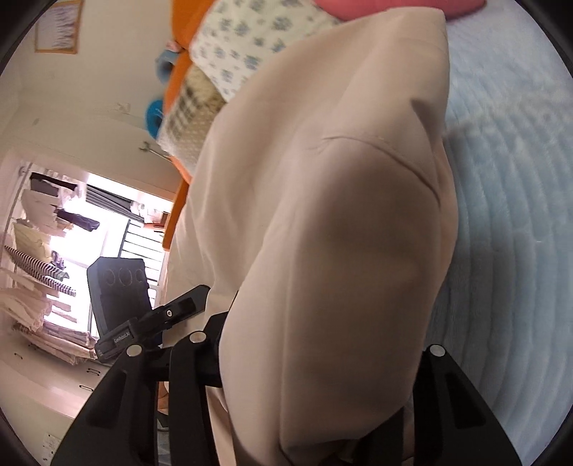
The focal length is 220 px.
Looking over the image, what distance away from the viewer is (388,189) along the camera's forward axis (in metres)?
0.062

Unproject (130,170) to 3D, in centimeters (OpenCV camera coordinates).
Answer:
(-112.3, -49.5, 124.3)

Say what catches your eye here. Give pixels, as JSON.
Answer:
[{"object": "window", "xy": [110, 233]}]

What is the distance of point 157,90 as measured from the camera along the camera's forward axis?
33.77 inches

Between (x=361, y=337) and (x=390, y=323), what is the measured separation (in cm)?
1.1

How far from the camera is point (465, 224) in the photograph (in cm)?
12.4

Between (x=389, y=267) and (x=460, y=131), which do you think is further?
(x=460, y=131)

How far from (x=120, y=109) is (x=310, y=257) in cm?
163.8

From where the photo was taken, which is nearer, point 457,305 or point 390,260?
point 390,260

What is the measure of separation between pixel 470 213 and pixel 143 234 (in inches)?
123.07

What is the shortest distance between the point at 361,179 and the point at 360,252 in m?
0.022

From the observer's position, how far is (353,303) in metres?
0.060

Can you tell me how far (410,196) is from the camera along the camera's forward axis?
0.063 metres

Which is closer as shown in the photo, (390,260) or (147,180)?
(390,260)

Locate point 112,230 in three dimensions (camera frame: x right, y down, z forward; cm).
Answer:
(-229.5, -11.2, 224.7)

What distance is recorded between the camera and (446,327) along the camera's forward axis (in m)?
0.117

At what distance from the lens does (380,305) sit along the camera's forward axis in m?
0.060

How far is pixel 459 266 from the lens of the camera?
0.400ft
